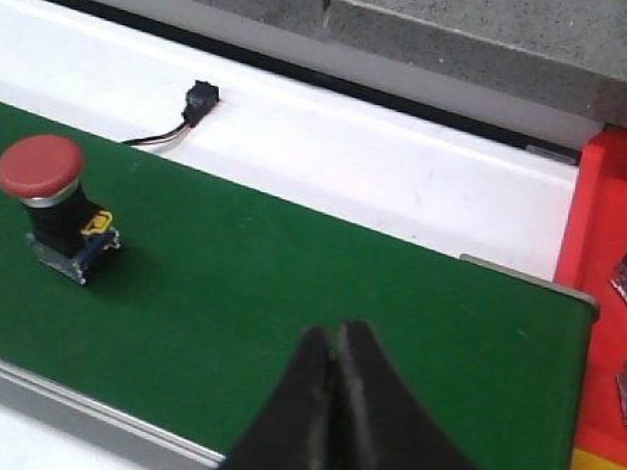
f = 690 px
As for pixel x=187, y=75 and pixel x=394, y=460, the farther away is pixel x=187, y=75.
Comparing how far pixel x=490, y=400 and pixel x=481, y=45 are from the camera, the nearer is pixel x=490, y=400.
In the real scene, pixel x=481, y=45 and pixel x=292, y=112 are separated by 16 centimeters, point to point.
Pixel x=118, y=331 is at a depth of 35 centimeters.
